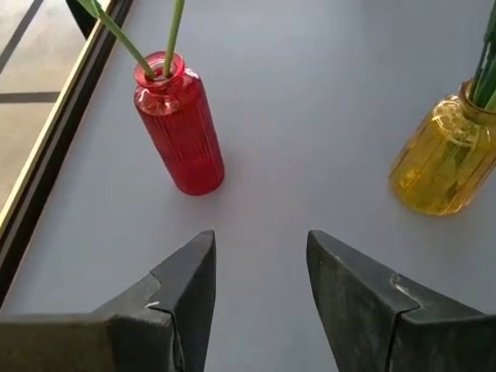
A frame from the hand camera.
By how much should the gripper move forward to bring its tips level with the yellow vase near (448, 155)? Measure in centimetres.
Approximately 13.5 cm.
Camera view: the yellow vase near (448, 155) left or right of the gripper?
I'd say right.
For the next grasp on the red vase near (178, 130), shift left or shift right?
Left for the red vase near (178, 130).
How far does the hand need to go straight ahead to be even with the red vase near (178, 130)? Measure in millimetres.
It's 148 mm.
